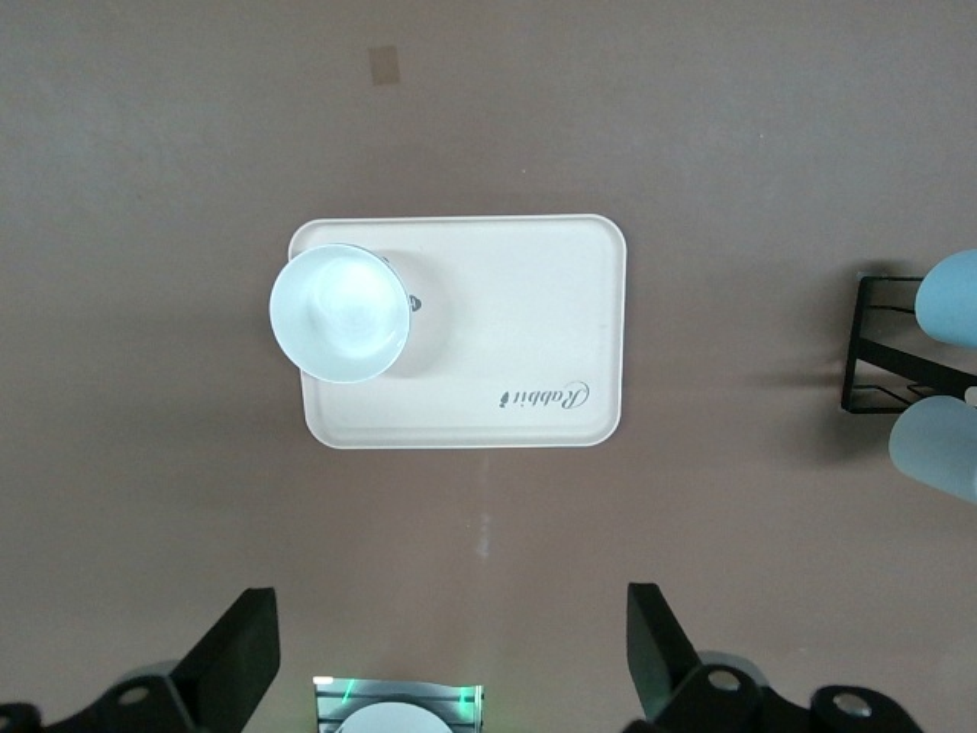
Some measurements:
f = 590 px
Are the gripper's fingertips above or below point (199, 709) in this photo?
Above.
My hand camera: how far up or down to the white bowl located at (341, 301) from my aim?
Up 94 millimetres.
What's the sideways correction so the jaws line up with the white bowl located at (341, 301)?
Left 129 millimetres.
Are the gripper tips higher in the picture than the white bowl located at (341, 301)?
No.
